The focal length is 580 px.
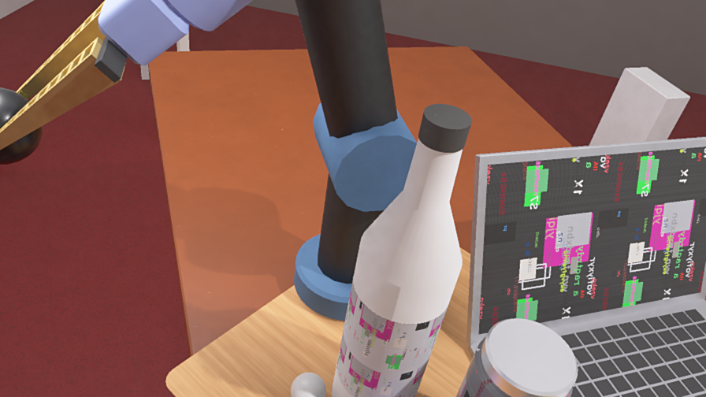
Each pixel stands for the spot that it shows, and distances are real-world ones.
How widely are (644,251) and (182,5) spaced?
53.8 centimetres

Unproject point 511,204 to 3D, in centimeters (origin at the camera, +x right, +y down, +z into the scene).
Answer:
(15.4, 0.6, 56.2)

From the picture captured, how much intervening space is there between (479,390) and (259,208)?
1.284 ft

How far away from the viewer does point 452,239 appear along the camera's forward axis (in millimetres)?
401

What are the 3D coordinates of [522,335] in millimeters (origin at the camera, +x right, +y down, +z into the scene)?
(126, 101, 430)

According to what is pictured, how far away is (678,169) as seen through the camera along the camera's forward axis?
0.624 meters

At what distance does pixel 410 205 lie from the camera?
0.385 metres

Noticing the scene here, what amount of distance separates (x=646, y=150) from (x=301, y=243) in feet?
1.280

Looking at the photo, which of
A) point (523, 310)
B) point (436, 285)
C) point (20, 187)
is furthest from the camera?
point (20, 187)

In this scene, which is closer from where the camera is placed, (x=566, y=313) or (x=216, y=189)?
(x=566, y=313)

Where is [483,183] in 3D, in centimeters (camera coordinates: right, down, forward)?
(12.3, -1.4, 54.6)

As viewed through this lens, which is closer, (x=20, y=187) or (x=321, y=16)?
(x=321, y=16)

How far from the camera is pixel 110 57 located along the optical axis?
35.5 centimetres

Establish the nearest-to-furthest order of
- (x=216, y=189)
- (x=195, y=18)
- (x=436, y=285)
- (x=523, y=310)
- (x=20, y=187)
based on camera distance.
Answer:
1. (x=195, y=18)
2. (x=436, y=285)
3. (x=523, y=310)
4. (x=216, y=189)
5. (x=20, y=187)

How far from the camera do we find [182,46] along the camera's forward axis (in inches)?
80.46

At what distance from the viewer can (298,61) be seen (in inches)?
41.85

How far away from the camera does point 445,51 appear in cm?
118.7

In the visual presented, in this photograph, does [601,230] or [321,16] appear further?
[601,230]

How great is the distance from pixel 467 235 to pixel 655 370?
255 millimetres

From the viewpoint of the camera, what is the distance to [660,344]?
2.036 ft

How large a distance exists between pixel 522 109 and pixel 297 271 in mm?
603

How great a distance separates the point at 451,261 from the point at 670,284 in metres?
0.395

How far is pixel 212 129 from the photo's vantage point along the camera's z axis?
0.850 metres
